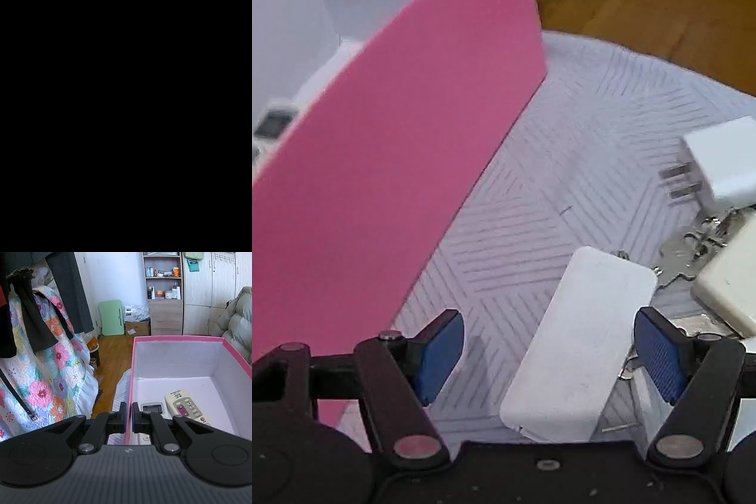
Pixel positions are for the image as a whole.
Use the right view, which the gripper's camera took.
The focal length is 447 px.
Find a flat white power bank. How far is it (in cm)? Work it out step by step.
Location: (583, 348)
Edges: (536, 330), (622, 368)
Apparent span = sqrt((622 - 536)**2 + (368 - 330)**2) = 94 px
Actual span ~ 4.1 cm
Distance from the camera = focal length * actual span / apparent span = 447 * 4.1 / 94 = 19.5 cm
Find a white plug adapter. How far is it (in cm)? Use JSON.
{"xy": [732, 163], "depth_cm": 18.9}
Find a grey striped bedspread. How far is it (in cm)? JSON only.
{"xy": [601, 139], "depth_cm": 23.6}
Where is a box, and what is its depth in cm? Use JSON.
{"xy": [386, 139], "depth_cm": 16.2}
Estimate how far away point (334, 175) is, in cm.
14.4
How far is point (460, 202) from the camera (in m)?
0.228
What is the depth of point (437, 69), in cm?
17.4
